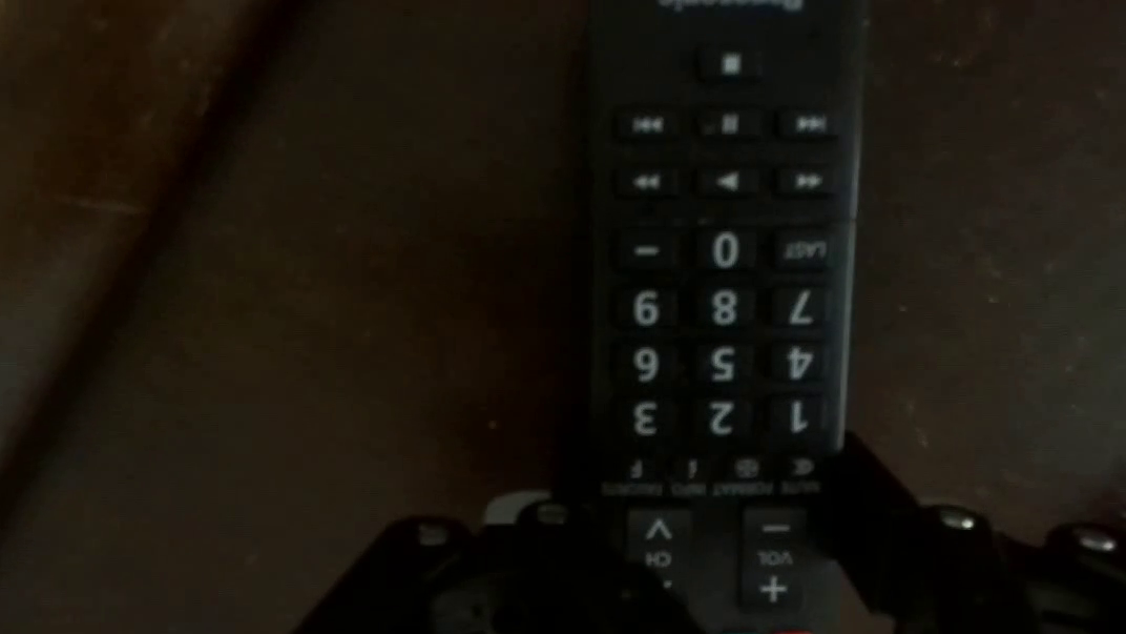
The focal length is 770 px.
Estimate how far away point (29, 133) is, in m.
0.141
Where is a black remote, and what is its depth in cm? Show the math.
Position in the image: (725, 77)
Endpoints: (593, 324), (849, 326)
Apparent size = √((849 - 593)² + (326 - 324)²) = 256 px
True size ≈ 4.8 cm
Distance from the camera = focal length × true size / apparent size = 770 × 4.8 / 256 = 14.4 cm
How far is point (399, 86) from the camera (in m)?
0.168
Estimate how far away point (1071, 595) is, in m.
0.114
